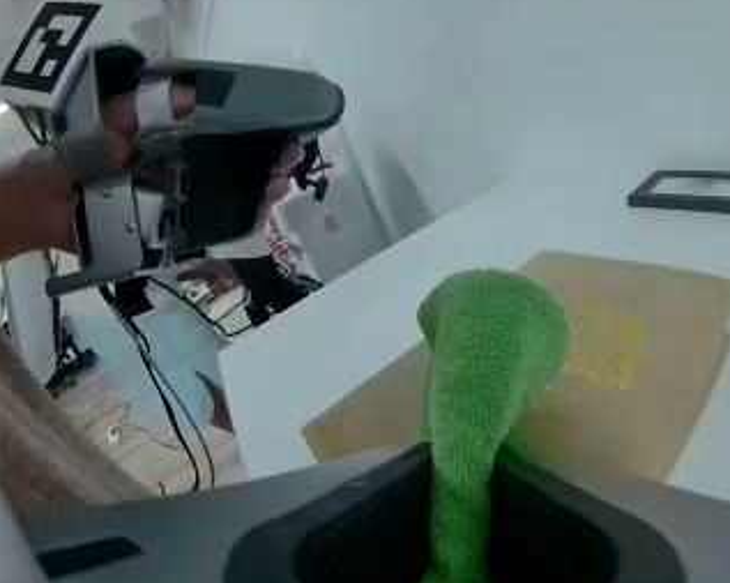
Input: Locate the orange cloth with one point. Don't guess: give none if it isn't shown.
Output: none
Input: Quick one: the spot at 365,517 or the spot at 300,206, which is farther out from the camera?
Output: The spot at 300,206
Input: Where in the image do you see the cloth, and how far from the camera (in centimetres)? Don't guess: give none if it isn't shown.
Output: 484,360, 9.3 centimetres
